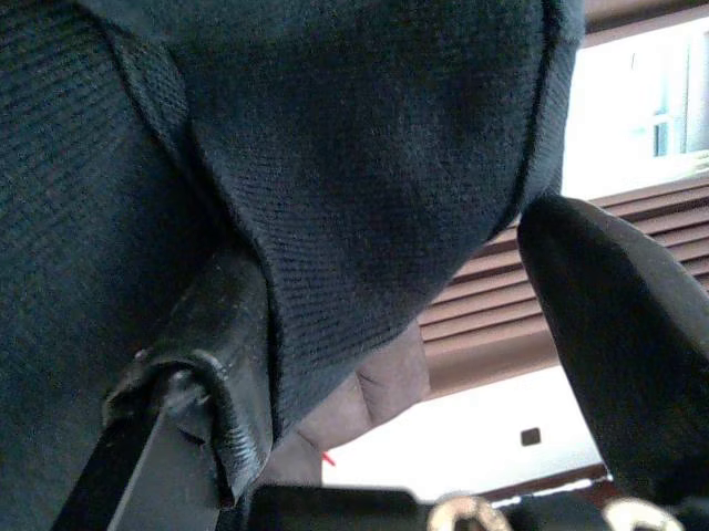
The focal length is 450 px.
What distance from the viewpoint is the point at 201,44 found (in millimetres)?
87

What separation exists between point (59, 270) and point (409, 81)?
0.235 ft

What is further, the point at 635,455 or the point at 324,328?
the point at 324,328

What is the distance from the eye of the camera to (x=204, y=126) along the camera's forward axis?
0.085 metres

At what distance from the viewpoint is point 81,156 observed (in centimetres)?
7.8

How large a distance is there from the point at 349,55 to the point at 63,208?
5.7cm

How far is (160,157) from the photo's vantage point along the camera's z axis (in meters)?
0.086

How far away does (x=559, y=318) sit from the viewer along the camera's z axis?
8.4 cm

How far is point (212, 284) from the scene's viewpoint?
7.2 cm

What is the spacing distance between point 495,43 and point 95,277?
8.3 centimetres

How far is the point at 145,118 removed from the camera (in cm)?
8.2

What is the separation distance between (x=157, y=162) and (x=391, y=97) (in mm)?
46

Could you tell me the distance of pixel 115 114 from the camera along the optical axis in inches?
3.14

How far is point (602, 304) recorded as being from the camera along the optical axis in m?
0.073

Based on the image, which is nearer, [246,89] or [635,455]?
[635,455]

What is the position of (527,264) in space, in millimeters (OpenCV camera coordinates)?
(34, 1, 88)

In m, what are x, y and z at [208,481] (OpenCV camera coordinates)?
(-0.021, 0.032, 0.064)

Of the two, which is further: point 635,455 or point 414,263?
point 414,263

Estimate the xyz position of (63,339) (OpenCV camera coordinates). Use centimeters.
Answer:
(-5.4, 1.5, 8.4)

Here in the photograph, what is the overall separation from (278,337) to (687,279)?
64mm

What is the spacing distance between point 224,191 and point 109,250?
26mm
